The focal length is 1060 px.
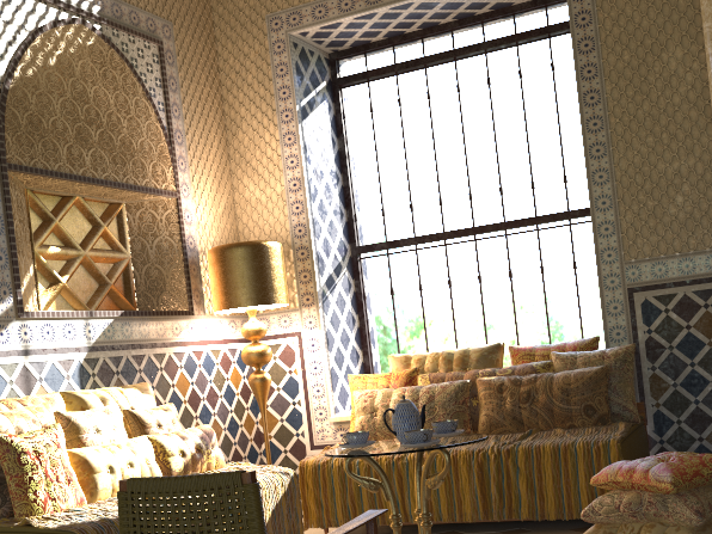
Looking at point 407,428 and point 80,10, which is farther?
point 80,10

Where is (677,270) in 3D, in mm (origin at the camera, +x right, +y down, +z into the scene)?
(2813, 43, 9442)

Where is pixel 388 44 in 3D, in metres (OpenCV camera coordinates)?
(0.34, -2.36, 11.67)

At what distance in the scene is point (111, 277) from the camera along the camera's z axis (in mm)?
9565

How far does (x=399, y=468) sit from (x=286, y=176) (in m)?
3.54

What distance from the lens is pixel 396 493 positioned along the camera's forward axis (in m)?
8.98

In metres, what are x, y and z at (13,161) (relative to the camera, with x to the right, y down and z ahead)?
(-2.65, -0.81, 8.21)

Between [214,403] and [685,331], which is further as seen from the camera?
[214,403]

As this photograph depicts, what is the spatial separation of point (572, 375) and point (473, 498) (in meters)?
1.38

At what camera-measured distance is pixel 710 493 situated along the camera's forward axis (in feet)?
23.4

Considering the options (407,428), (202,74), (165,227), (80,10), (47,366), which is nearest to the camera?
(407,428)

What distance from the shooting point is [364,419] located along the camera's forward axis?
383 inches

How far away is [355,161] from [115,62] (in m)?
3.41

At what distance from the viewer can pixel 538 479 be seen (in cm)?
851

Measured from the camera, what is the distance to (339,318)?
36.9 ft

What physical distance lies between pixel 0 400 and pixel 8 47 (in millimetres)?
2832

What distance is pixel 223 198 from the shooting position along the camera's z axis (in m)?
11.1

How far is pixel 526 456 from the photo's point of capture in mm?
8557

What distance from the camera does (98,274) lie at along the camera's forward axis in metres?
9.40

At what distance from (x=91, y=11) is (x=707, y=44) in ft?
17.0

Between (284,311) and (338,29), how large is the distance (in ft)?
9.63

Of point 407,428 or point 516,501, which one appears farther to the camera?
point 516,501

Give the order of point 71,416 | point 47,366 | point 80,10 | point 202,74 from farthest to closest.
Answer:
point 202,74, point 80,10, point 47,366, point 71,416
